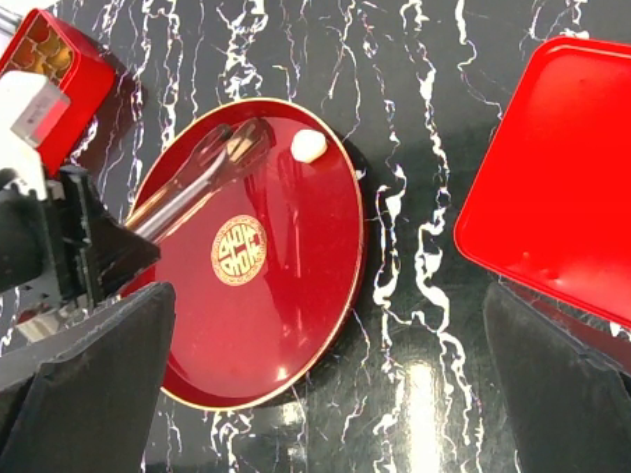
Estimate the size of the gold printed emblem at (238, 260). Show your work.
Physical size ~ 7.0 cm
Opposite edges: (238, 215), (238, 285)
Apparent size = 285 - 215 = 70 px
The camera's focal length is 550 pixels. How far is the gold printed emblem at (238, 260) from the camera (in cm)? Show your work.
Depth = focal length * physical size / apparent size = 550 * 7.0 / 70 = 55.0 cm
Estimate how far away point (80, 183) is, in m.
0.350
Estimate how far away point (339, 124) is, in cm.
51.9
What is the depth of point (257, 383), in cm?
49.4
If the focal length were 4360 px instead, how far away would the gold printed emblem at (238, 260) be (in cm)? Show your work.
Depth = focal length * physical size / apparent size = 4360 * 7.0 / 70 = 436.0 cm
